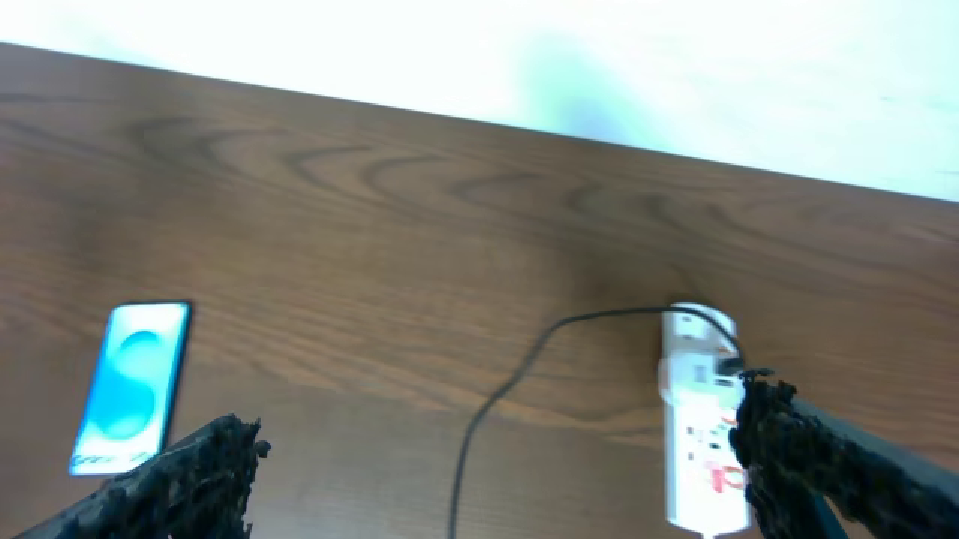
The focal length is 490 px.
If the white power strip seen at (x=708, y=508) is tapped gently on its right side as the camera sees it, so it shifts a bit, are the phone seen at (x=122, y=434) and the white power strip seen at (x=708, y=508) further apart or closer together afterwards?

closer together

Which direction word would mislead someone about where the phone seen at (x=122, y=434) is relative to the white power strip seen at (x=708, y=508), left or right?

right

